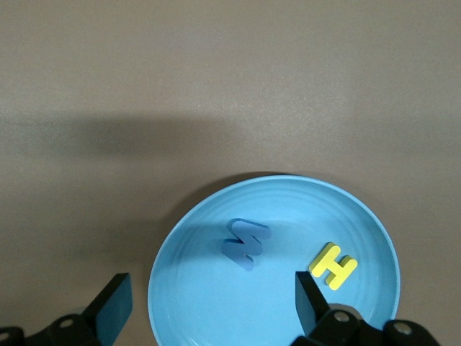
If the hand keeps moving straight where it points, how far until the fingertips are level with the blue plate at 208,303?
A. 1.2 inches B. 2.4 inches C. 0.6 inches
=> B.
